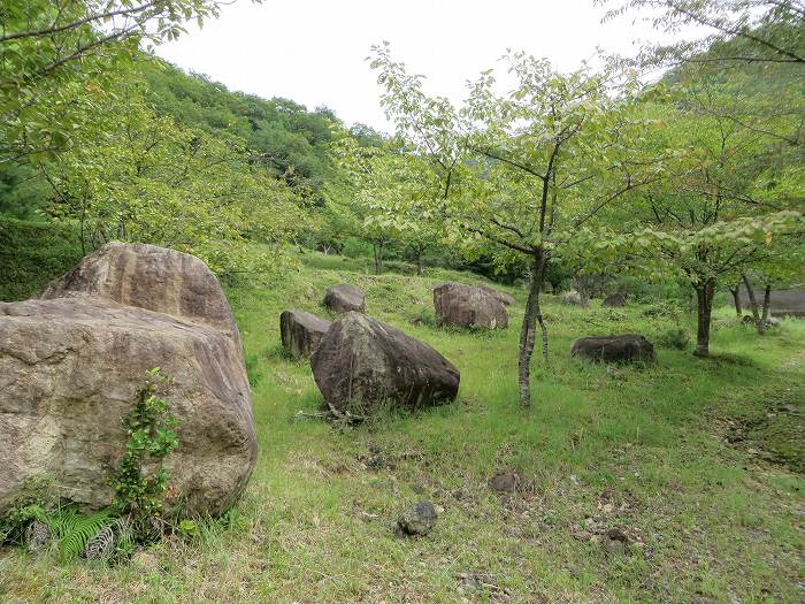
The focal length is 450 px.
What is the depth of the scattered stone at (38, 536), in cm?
344.4
